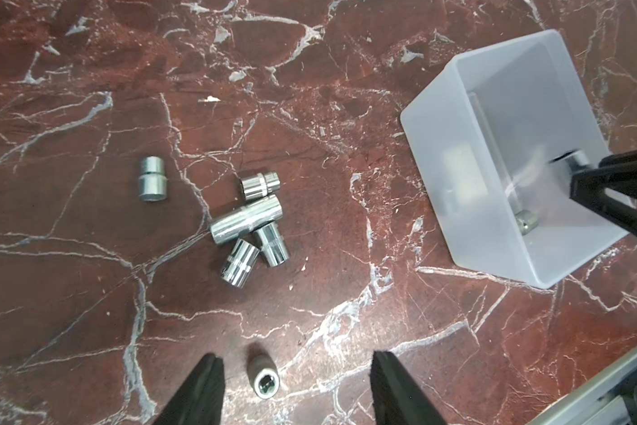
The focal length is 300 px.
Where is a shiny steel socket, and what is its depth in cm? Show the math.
Location: (263, 211)
Edges: (211, 235), (280, 204)
Apparent size = √((280 - 211)² + (235 - 204)²) = 76 px
Real size ≈ 4.7 cm
Distance = focal length · real size / apparent size = 300 · 4.7 / 76 = 18.6 cm
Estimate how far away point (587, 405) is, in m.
0.264
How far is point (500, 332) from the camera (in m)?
0.254
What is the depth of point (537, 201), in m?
0.265
